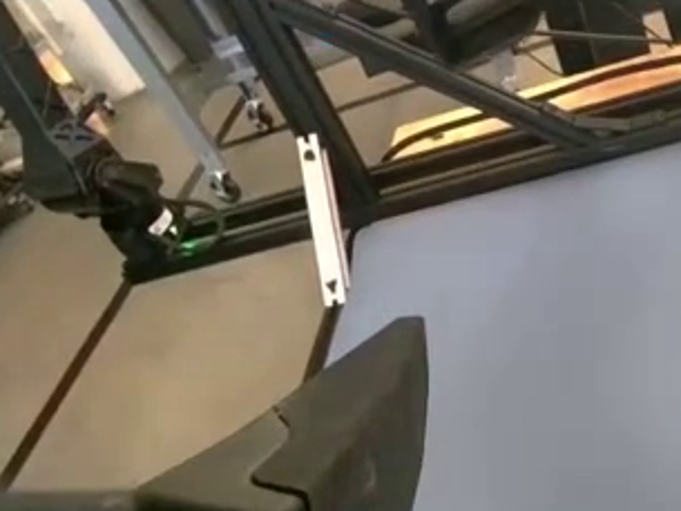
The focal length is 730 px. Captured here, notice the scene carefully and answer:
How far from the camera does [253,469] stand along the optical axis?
0.218 ft

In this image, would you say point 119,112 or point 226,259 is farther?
point 119,112

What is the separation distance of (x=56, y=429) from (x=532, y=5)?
215.5cm

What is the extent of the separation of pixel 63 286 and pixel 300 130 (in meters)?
2.663

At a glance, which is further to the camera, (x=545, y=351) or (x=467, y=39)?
(x=545, y=351)

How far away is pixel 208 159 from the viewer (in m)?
2.969

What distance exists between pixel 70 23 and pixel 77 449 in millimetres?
2786

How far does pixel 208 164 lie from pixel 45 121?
2264 mm

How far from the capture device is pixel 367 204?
0.700 metres

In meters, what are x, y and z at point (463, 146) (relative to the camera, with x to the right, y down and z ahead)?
(0.122, -0.108, 0.708)

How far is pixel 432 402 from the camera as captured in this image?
494 millimetres

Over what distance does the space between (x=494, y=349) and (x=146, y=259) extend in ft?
1.446

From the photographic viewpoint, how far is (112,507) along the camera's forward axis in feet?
0.130

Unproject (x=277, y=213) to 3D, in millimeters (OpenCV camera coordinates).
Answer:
(-60, -45, 788)

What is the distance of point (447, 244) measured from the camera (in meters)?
0.627

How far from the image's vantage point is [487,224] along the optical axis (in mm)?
621

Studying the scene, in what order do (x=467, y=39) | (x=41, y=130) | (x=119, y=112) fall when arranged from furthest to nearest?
(x=119, y=112), (x=41, y=130), (x=467, y=39)

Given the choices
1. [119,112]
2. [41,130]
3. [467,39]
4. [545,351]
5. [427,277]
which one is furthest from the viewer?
[119,112]

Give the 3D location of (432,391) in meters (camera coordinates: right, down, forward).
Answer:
(0.065, 0.094, 0.504)

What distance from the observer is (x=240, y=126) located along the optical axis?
347.6 cm

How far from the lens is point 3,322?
3099 millimetres

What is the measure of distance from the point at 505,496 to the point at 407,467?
0.349 m

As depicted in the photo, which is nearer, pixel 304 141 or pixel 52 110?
pixel 304 141
